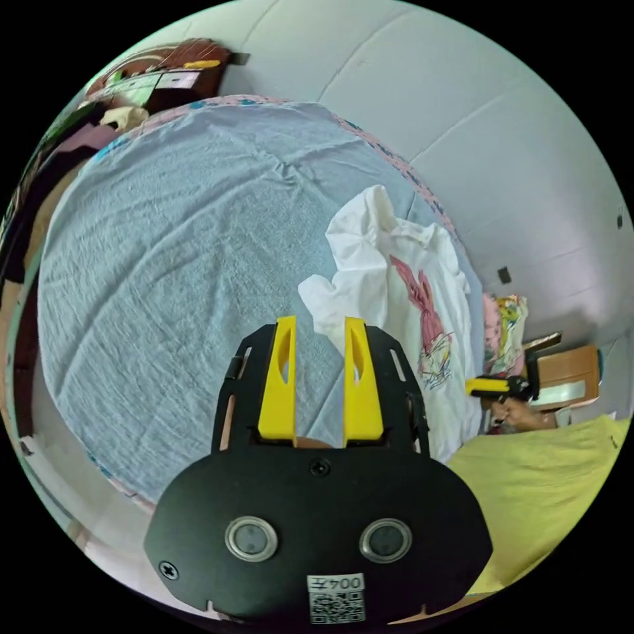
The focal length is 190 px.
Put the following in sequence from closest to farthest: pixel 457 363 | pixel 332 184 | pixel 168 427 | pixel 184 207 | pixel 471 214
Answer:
pixel 168 427 < pixel 184 207 < pixel 332 184 < pixel 457 363 < pixel 471 214

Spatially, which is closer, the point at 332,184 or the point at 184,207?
the point at 184,207

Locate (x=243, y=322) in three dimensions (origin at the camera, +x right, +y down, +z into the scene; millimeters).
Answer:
(-102, 0, 239)

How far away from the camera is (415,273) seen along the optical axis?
46.7 centimetres

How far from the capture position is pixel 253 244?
26.8 cm

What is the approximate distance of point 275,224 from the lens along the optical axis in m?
0.295

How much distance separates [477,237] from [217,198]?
1754 mm

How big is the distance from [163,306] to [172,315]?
17 millimetres

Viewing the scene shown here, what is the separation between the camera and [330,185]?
0.396 m

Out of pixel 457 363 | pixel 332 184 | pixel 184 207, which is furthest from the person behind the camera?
pixel 457 363

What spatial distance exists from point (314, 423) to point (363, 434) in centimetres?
22.0

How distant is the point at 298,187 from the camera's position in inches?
13.53

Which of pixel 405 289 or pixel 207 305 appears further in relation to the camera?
pixel 405 289

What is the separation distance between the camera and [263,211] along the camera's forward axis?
29.0cm

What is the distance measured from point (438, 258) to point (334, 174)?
1.569 ft

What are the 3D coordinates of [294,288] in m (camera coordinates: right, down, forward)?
(-0.038, -0.054, 0.287)

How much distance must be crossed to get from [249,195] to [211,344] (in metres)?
0.270

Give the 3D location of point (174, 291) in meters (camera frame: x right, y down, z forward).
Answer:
(-0.191, -0.041, 0.200)

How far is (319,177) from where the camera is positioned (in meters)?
0.386

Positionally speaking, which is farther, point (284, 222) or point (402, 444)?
point (284, 222)

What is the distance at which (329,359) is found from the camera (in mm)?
287

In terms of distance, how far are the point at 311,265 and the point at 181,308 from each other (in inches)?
8.43

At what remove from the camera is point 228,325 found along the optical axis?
0.748 feet
